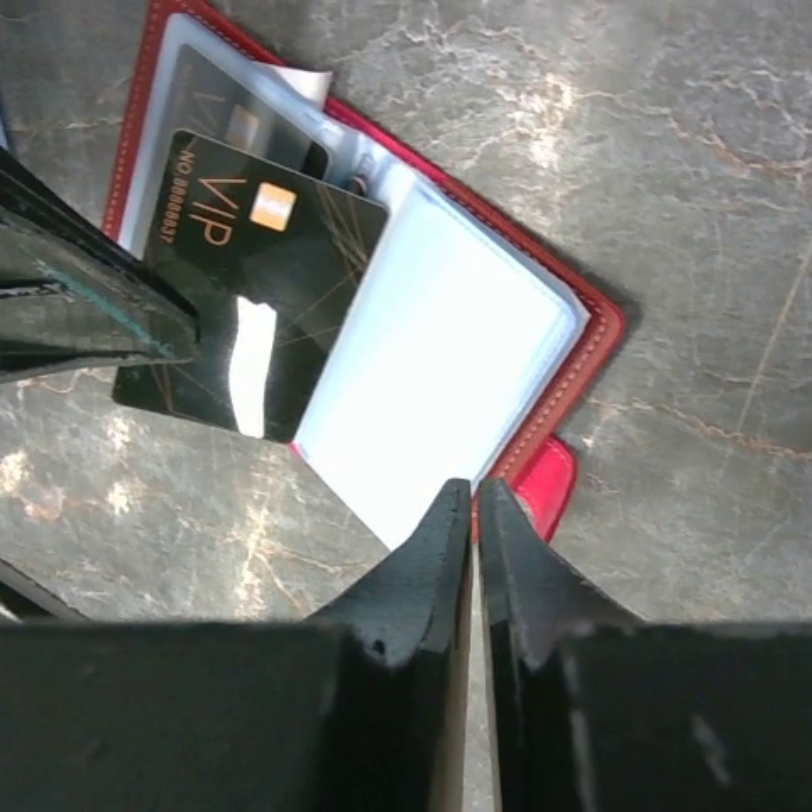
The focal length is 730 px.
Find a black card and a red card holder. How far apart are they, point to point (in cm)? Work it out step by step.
Black card: pixel (263, 235), depth ~ 19.0 cm
Red card holder: pixel (523, 455), depth ~ 20.2 cm
Offset across the image ~ 9.0 cm
Depth offset = 20.2 - 19.0 = 1.2 cm
Distance = sqrt(offset across the image**2 + depth offset**2) = sqrt(9.0**2 + 1.2**2) = 9.1 cm
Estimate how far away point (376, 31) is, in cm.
17.7
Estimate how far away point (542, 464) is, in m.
0.20
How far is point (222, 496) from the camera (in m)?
0.26
